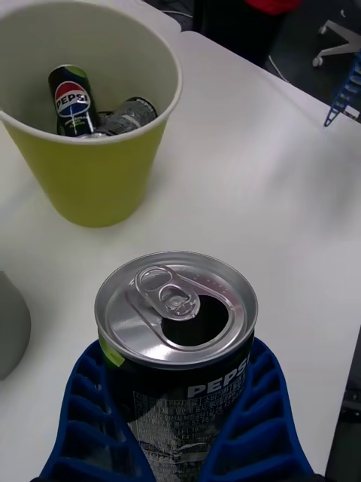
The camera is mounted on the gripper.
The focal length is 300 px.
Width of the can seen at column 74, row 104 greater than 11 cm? Nope.
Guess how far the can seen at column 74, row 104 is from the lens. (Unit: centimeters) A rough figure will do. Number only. 36
